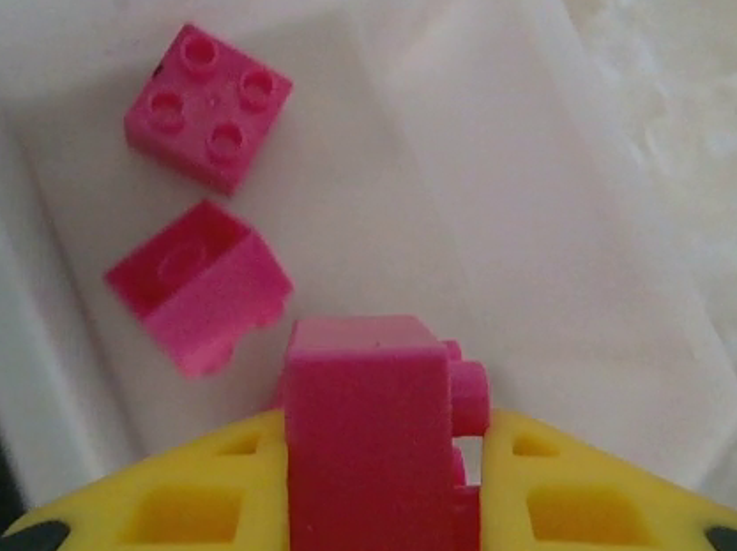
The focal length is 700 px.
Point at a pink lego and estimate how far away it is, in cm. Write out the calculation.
Location: (364, 422)
Edge pixels: (288, 466), (462, 466)
Apparent span = 462 - 288 = 174 px
Physical span ~ 1.9 cm
Distance from the camera = focal length * physical span / apparent span = 700 * 1.9 / 174 = 7.6 cm
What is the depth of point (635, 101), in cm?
23.8
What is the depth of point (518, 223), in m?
0.170
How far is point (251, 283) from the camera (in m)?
0.156
